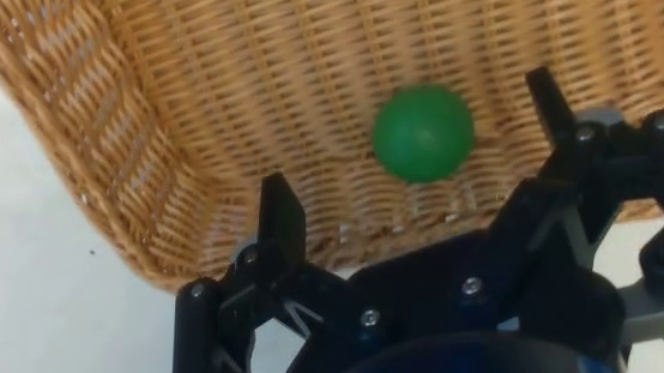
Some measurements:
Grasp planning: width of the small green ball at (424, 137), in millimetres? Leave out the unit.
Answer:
43
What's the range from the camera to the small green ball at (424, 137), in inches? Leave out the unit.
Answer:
12.1
